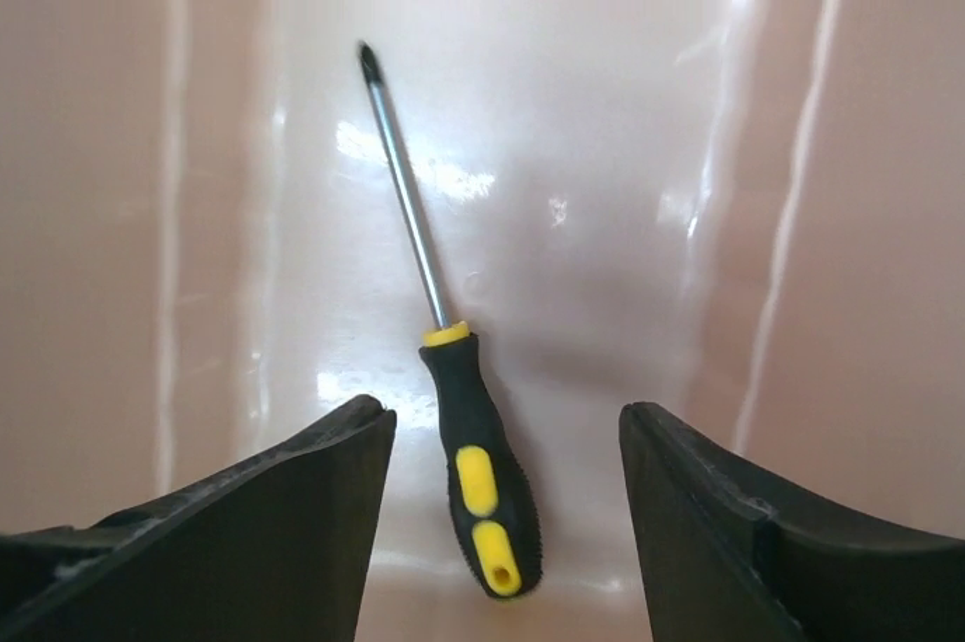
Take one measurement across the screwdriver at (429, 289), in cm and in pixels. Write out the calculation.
Physical span ≈ 19.1 cm
Edge pixels: (359, 44), (517, 595)
Span in pixels = √((517 - 359)² + (595 - 44)²) = 573 px
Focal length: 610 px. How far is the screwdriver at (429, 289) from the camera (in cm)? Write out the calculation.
Distance from the camera = focal length · physical span / span in pixels = 610 · 19.1 / 573 = 20.3 cm
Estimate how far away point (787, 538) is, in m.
0.063
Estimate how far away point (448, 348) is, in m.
0.207
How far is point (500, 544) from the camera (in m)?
0.199
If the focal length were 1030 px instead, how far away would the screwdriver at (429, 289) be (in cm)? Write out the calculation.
Distance from the camera = focal length · physical span / span in pixels = 1030 · 19.1 / 573 = 34.3 cm
